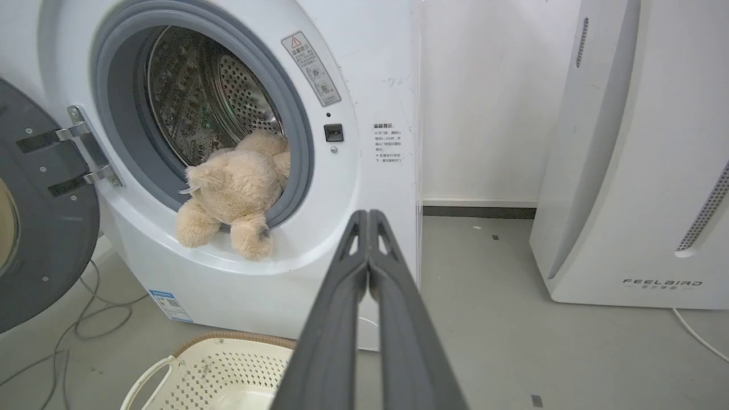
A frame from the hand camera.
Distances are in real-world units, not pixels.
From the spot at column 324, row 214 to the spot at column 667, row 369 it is 69.3 centimetres.
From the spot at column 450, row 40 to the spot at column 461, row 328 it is 67.3 centimetres.
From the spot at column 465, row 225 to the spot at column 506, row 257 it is 17.1 centimetres.
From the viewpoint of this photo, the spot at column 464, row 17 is 64.1 centimetres away.
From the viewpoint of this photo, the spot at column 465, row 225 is 91.1 centimetres away.
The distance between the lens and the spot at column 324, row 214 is 41.6 centimetres.
